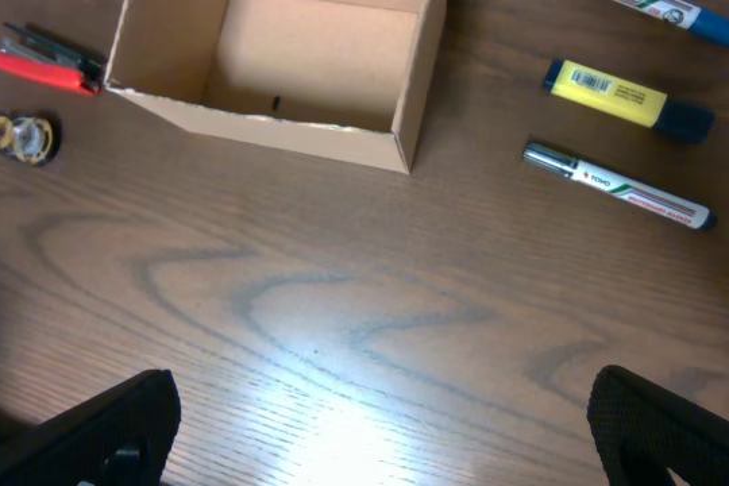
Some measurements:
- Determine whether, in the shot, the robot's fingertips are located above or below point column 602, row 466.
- above
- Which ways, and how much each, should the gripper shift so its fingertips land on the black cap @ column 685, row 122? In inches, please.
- right by 8.3 inches, then up by 0.8 inches, then forward by 9.4 inches
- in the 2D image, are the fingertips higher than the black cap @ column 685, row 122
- no
